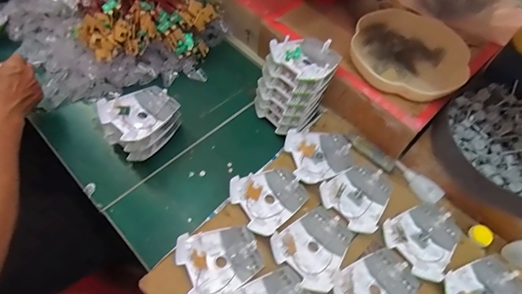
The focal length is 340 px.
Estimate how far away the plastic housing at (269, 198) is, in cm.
52.9
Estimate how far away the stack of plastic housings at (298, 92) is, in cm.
58.1
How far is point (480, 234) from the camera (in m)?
0.52
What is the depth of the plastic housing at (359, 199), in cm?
53.9
